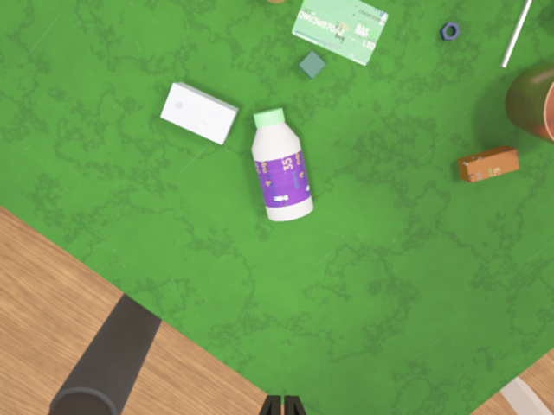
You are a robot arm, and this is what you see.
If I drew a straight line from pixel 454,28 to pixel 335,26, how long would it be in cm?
12.2
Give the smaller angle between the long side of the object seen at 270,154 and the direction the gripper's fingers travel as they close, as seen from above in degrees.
77
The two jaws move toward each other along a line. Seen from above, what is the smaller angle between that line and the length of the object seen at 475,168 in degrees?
16
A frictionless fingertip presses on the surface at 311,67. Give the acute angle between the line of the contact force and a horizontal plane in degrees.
90
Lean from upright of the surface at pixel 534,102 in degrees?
5
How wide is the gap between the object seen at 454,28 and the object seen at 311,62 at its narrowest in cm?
12.3
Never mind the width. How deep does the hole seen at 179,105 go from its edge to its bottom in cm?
0.4
